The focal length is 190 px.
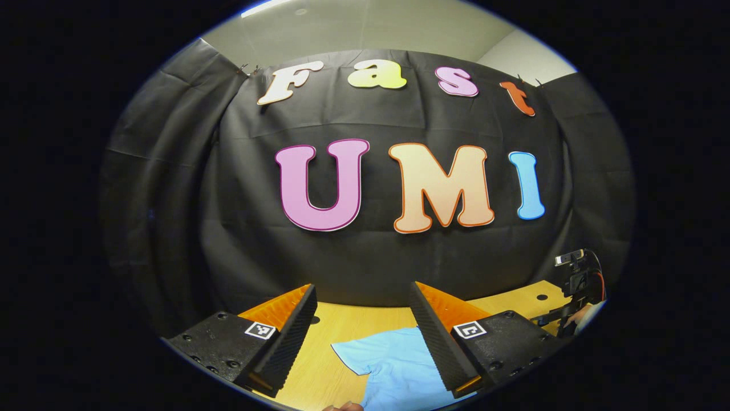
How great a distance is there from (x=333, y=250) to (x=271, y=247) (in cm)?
22.0

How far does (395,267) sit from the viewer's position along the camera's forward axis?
0.516m

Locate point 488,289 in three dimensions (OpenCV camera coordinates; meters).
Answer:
(0.445, 0.330, 0.482)

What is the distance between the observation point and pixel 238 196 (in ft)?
1.797

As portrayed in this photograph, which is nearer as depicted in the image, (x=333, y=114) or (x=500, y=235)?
(x=500, y=235)

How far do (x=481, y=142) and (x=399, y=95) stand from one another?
351mm

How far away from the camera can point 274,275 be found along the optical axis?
0.556 meters

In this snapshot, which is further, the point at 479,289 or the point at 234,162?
the point at 234,162

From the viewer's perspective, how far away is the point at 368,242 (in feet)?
1.694

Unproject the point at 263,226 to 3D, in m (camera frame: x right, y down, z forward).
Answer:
(-0.340, 0.069, 0.543)

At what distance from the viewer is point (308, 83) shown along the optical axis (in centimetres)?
59.1

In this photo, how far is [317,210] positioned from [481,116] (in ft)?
2.302

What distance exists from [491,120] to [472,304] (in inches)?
30.02

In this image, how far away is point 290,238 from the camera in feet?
1.760

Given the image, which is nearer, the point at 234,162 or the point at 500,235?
the point at 500,235

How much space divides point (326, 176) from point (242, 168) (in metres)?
0.342

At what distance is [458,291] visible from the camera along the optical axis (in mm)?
492

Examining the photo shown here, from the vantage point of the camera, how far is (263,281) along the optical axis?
0.550 m

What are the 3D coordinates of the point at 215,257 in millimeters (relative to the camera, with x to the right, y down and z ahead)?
(-608, 224, 532)

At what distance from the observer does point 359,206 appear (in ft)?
1.670

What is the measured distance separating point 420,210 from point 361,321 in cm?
41.8
